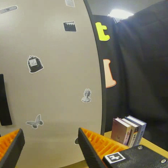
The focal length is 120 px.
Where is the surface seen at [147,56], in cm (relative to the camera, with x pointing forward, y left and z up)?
(101.3, -64.5, 28.4)

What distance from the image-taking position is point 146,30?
94.4 cm

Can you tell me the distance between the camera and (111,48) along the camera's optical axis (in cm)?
118.7

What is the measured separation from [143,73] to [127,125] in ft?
2.348

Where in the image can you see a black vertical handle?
(1, 99)

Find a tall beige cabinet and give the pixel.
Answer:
[42, 83]

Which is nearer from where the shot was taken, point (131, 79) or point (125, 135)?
point (125, 135)

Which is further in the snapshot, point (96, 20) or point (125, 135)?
point (96, 20)

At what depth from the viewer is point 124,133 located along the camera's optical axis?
0.570 metres

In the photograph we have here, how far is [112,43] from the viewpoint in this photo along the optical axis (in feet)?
3.957

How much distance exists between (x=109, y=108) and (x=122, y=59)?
0.594 m

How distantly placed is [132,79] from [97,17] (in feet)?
2.885

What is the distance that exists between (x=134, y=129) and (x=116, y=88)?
2.171 ft

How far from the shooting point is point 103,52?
3.752 ft

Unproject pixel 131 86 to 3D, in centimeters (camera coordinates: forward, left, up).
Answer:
(117.9, -50.3, -2.8)

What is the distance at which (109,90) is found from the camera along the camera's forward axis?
3.710 feet

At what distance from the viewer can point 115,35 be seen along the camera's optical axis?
1238 mm

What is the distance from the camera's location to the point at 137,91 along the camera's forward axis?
112.8cm
